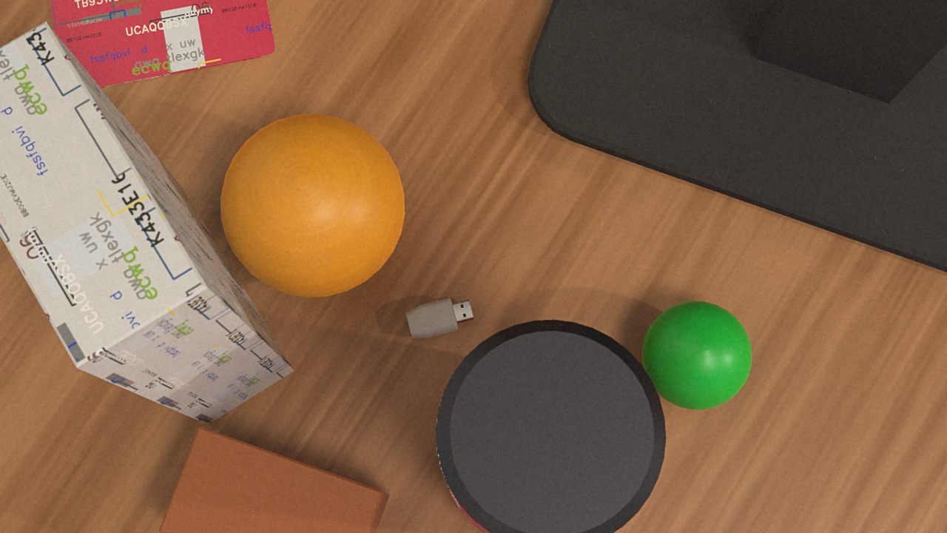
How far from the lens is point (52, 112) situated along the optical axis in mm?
337

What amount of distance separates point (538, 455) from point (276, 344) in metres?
0.148

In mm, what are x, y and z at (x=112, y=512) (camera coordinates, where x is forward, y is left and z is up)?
(481, 135, -92)

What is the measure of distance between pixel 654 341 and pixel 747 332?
5.1 centimetres

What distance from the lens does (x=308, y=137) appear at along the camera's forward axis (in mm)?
446

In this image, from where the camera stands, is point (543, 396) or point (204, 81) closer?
point (543, 396)

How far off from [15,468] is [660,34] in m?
0.298

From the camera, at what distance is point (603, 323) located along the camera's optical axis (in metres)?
0.496

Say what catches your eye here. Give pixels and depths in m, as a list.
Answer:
- can (550, 431): 0.366 m
- ball (697, 354): 0.454 m

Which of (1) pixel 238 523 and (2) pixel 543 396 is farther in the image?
(1) pixel 238 523

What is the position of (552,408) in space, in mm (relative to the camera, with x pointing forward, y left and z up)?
(367, -22, -40)

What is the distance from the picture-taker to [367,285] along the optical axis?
0.499m

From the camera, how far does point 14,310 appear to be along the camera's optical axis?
1.628ft

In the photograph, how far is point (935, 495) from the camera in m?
0.483

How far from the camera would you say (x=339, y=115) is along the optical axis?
513 mm

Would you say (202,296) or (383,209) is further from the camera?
(383,209)

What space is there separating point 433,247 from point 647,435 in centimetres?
16.1

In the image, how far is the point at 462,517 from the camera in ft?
1.577
